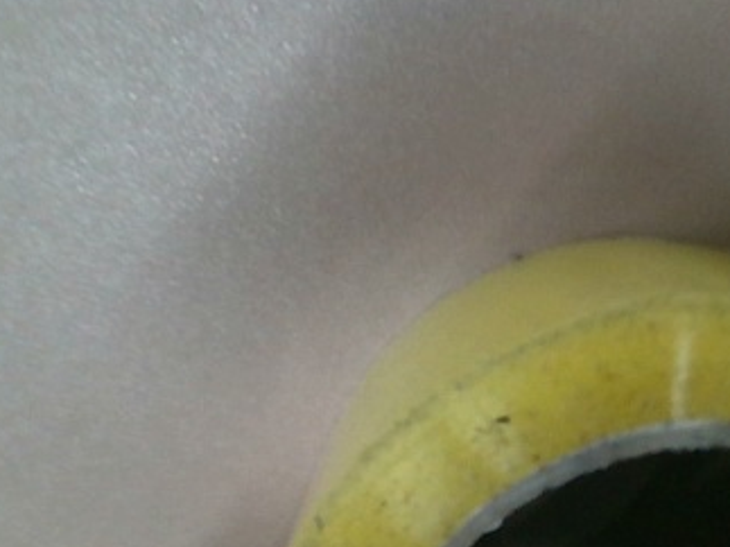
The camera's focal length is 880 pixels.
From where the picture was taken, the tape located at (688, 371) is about 9.0 centimetres away.
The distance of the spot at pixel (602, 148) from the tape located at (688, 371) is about 5.3 centimetres.
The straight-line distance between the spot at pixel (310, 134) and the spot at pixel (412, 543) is 6.7 centimetres.
